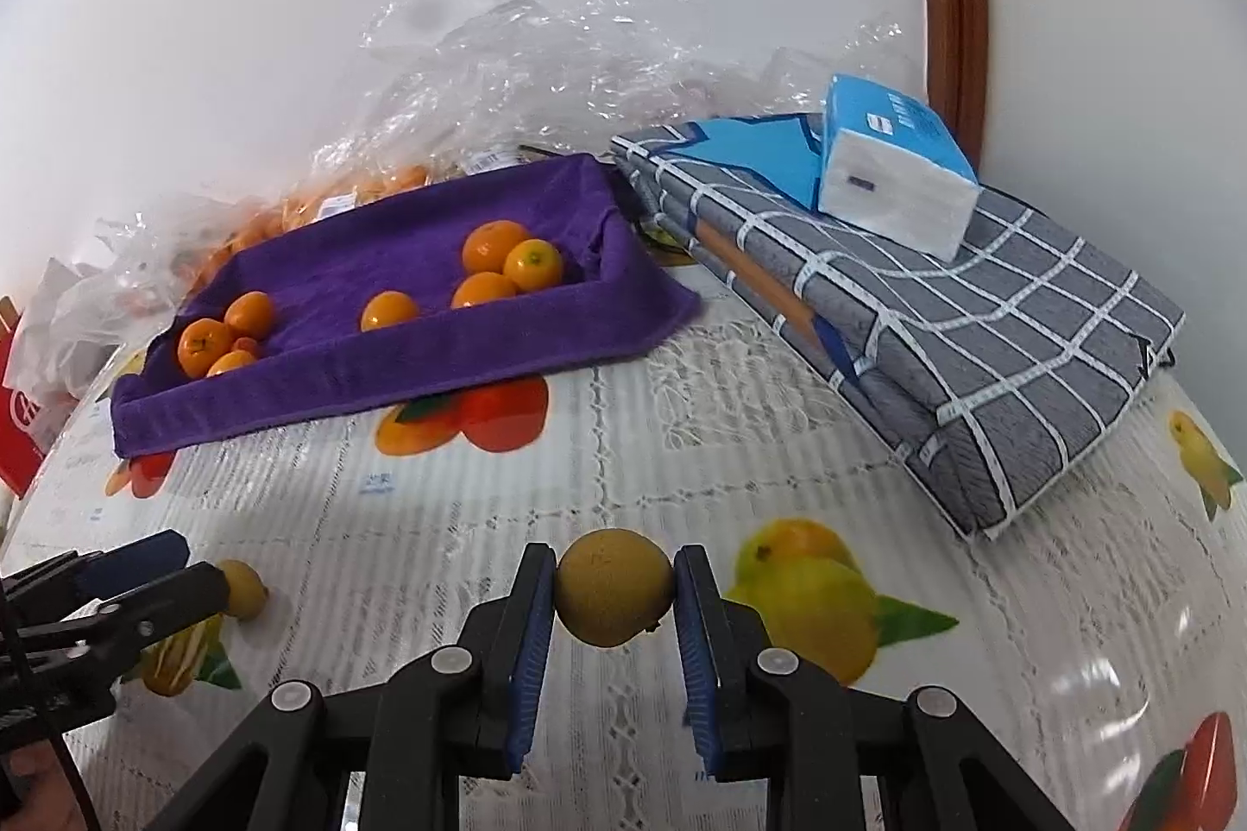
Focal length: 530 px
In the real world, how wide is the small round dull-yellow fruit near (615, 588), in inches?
About 1.0 inches
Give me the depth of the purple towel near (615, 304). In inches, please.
About 8.9 inches
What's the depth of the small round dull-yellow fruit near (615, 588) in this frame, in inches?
About 4.1 inches
